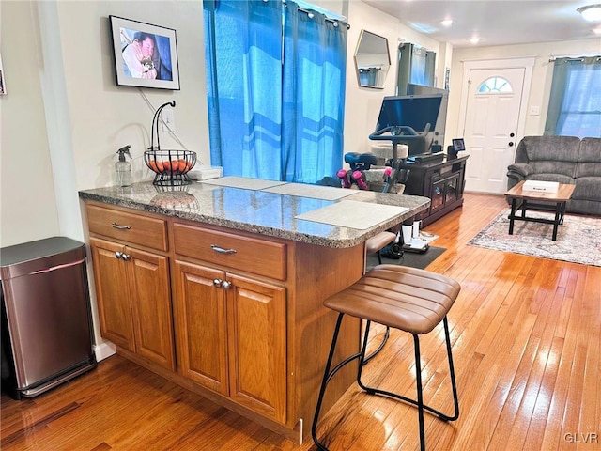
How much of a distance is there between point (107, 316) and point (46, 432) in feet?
1.88

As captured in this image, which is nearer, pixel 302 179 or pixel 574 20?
pixel 302 179

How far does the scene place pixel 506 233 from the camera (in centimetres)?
461

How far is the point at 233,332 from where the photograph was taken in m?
1.60

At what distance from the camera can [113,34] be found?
6.45 feet

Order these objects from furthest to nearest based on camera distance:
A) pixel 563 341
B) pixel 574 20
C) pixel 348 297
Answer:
pixel 574 20
pixel 563 341
pixel 348 297

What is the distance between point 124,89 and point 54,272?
946mm

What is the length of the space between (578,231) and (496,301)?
2.51 metres

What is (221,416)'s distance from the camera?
1.79 m

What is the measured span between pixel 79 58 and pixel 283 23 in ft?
6.43

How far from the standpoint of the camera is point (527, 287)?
10.4 ft

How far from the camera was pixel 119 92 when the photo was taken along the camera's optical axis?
207 cm

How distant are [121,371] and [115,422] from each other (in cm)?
39

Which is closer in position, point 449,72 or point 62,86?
point 62,86

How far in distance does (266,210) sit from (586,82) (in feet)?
21.8

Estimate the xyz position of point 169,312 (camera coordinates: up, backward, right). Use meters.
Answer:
(-0.38, -1.81, -0.57)

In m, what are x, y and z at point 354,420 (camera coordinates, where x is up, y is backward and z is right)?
(-0.83, -1.76, 0.23)

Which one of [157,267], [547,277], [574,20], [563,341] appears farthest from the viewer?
[574,20]

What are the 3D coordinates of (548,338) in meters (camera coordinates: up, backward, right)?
(-0.66, -2.43, 1.46)

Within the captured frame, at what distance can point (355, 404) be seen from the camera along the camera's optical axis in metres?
1.86

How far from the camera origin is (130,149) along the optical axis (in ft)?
7.09

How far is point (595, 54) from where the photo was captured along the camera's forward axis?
6082 millimetres

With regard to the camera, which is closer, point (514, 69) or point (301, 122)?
point (301, 122)
